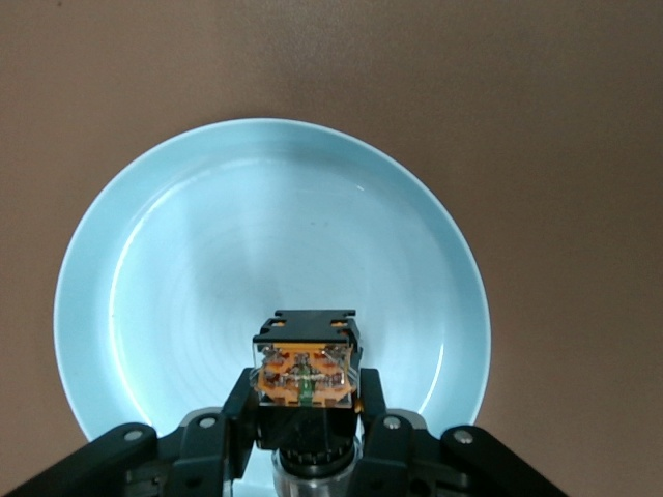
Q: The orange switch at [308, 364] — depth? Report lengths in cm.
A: 13 centimeters
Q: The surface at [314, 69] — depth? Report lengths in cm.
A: 17 centimeters
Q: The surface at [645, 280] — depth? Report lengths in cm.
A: 17 centimeters
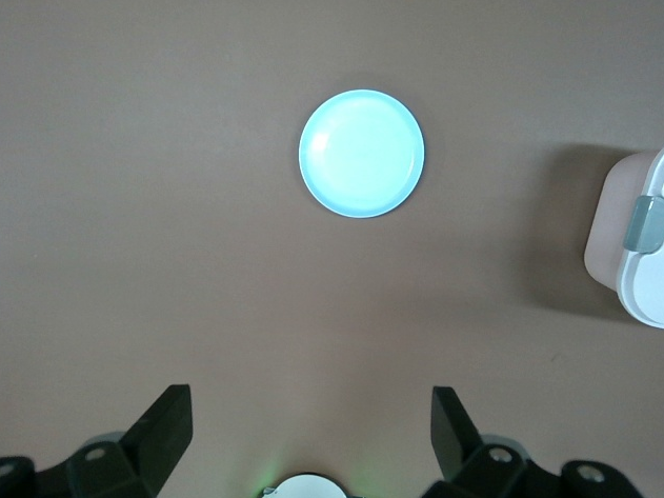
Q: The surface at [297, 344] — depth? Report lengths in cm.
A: 69 centimeters
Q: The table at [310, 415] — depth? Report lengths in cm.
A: 71 centimeters
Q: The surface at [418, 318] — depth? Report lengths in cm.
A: 66 centimeters
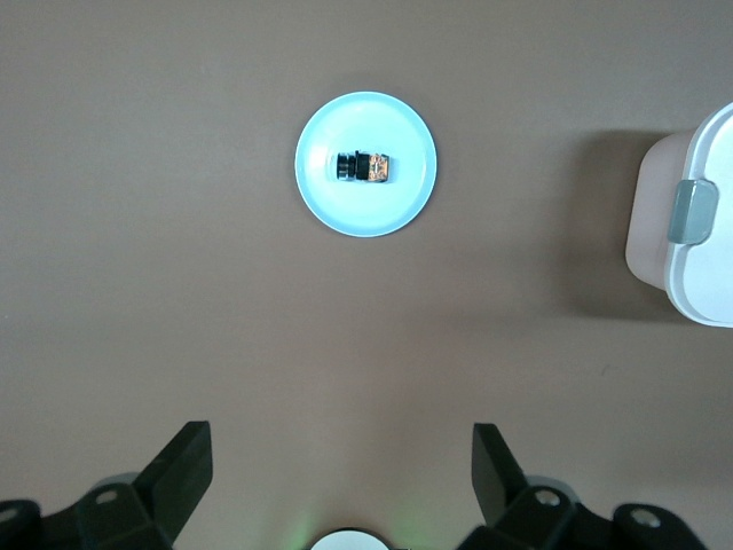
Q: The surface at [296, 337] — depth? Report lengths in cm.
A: 65 centimeters
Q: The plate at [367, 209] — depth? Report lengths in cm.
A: 60 centimeters
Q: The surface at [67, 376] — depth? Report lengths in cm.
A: 67 centimeters
